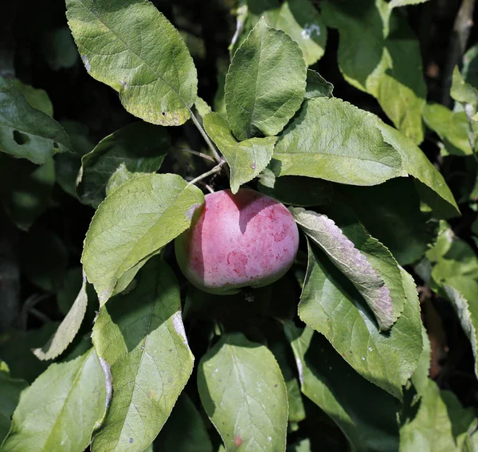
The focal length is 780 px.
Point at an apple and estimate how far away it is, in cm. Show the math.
Location: (237, 242)
Opposite edges: (178, 261), (294, 223)
Size in pixels = sqrt((294 - 178)^2 + (261 - 223)^2) = 122 px
True size ≈ 6.6 cm
Depth = focal length * true size / size in pixels = 780 * 6.6 / 122 = 42.2 cm
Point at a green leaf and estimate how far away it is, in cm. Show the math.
Location: (361, 326)
Opposite edges: (307, 275), (412, 372)
Size in pixels = sqrt((412 - 307)^2 + (372 - 275)^2) = 143 px
True size ≈ 8.2 cm
Depth = focal length * true size / size in pixels = 780 * 8.2 / 143 = 44.7 cm
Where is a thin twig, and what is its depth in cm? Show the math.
Location: (205, 137)
Opposite edges: (190, 110), (220, 161)
Size in pixels = sqrt((220 - 190)^2 + (161 - 110)^2) = 59 px
True size ≈ 3.5 cm
Depth = focal length * true size / size in pixels = 780 * 3.5 / 59 = 46.3 cm
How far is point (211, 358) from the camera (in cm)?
48.2
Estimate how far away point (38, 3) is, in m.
0.566
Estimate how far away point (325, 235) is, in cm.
42.6
